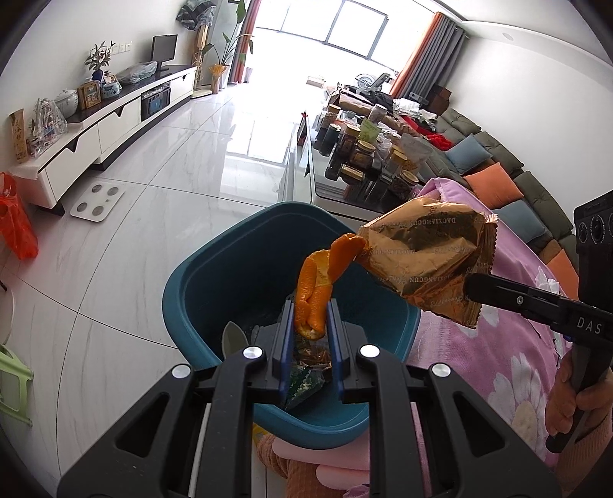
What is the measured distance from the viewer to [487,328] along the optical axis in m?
0.15

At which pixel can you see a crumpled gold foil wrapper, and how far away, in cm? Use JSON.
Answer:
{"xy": [425, 253], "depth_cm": 13.6}

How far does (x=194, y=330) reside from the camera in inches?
5.43

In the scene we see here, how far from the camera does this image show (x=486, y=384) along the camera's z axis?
116 mm

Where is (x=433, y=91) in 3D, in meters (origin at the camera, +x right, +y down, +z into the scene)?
(1.851, -2.335, 2.629)

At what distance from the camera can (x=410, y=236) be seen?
142mm

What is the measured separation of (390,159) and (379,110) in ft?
2.90

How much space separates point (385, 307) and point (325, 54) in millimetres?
4914

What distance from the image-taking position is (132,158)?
1.19 m

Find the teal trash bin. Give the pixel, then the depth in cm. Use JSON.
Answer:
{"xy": [215, 276], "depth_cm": 20.2}

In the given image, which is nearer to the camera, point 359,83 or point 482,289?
point 482,289

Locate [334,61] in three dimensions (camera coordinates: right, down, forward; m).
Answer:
(0.461, -3.576, 3.530)

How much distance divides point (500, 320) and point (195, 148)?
181.2 cm

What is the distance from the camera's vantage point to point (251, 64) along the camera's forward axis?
2852 millimetres

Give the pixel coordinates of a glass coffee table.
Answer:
[345,192]

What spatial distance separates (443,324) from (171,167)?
5.174ft

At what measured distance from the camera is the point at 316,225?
26.3cm

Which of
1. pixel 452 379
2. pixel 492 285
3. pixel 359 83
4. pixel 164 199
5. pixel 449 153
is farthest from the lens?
pixel 359 83

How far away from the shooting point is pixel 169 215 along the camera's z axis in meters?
1.02

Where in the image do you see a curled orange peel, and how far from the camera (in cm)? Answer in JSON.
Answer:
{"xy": [318, 284], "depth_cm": 13.3}

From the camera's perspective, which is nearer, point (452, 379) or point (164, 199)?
point (452, 379)
